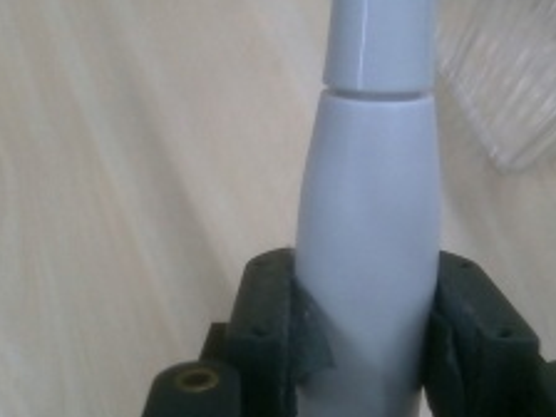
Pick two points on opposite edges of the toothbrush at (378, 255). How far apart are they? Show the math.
Physical size ~ 2.3 cm
Opposite edges: (296, 255), (438, 255)
Apparent size = 438 - 296 = 142 px
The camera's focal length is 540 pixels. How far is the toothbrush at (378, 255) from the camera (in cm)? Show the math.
Distance from the camera = focal length * physical size / apparent size = 540 * 2.3 / 142 = 8.7 cm
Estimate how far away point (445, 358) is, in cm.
8.4
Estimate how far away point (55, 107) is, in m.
0.21
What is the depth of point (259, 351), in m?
0.07
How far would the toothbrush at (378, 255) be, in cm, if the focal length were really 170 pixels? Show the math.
Distance from the camera = focal length * physical size / apparent size = 170 * 2.3 / 142 = 2.8 cm
